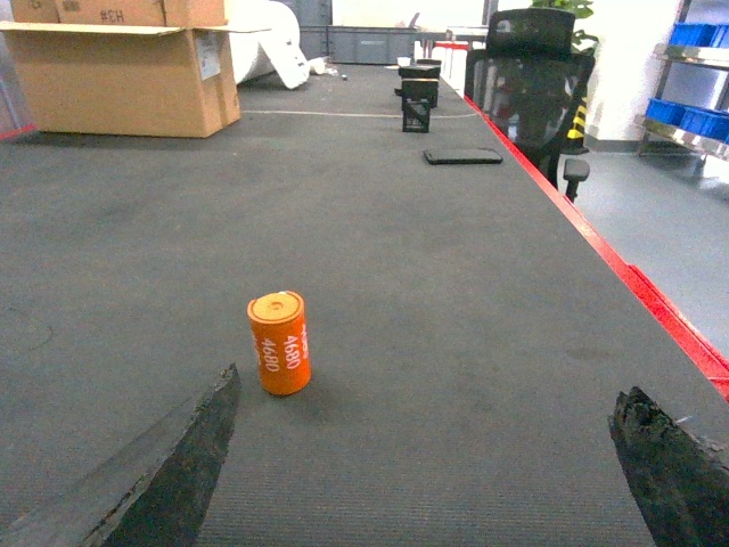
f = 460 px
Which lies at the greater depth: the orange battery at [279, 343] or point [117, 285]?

Point [117, 285]

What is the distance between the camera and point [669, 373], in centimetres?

43.2 cm

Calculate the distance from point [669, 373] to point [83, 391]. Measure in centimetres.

53.3 cm

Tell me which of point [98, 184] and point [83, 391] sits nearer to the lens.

Point [83, 391]

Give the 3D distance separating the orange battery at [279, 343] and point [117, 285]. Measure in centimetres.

29.9 cm

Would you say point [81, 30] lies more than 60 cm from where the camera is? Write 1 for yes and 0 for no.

1

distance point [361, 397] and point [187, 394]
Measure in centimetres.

15.0 cm

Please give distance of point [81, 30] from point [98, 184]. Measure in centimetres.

36.0 cm

